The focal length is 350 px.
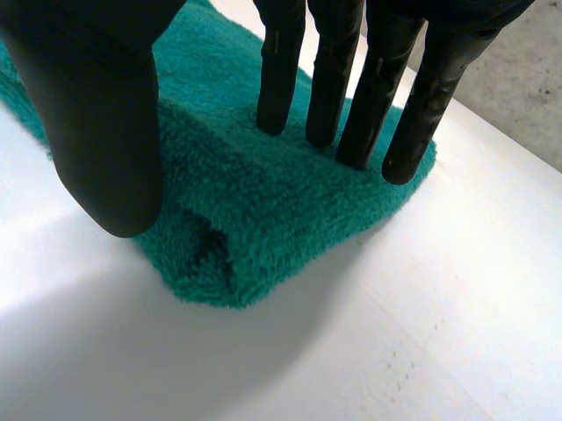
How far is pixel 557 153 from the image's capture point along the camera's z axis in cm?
52.4

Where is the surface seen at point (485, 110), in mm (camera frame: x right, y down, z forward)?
(343, -160, 568)

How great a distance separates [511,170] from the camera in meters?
0.405

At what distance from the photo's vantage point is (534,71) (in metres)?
0.514

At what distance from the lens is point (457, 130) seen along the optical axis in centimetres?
43.9

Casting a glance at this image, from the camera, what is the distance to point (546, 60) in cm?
50.2

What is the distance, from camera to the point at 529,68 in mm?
518

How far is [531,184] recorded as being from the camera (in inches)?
15.72

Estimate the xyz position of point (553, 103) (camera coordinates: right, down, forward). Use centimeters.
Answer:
(41.1, -15.5, 51.1)

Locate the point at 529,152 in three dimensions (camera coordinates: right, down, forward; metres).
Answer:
(0.384, -0.085, 0.522)

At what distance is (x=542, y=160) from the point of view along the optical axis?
53.8cm

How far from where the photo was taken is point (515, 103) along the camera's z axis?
1.769 feet
